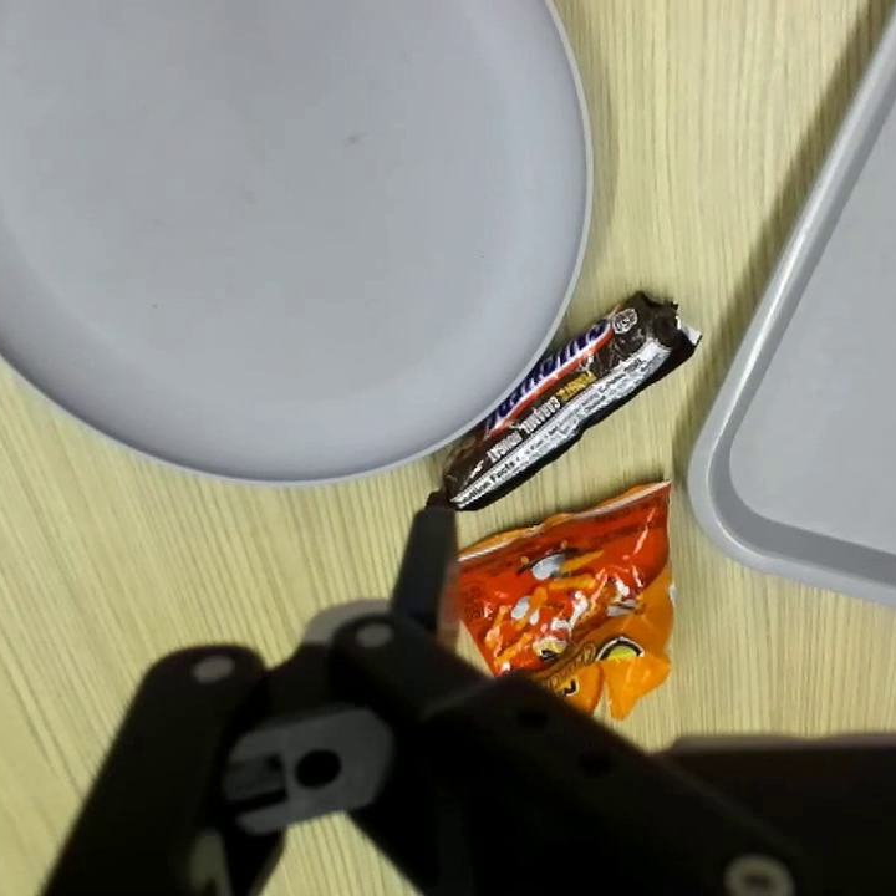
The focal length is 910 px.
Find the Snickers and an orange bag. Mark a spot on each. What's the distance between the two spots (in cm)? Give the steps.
Snickers: pixel (574, 405), depth ≈ 37.9 cm
Orange bag: pixel (586, 590), depth ≈ 40.2 cm
Gap across the image ≈ 8.2 cm
Depth gap = 40.2 - 37.9 = 2.3 cm
Straight-line distance = sqrt(gap across the image^2 + depth gap^2) = sqrt(8.2^2 + 2.3^2) = 8.5 cm
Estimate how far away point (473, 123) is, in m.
0.345
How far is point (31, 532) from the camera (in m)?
0.438
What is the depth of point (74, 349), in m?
0.385
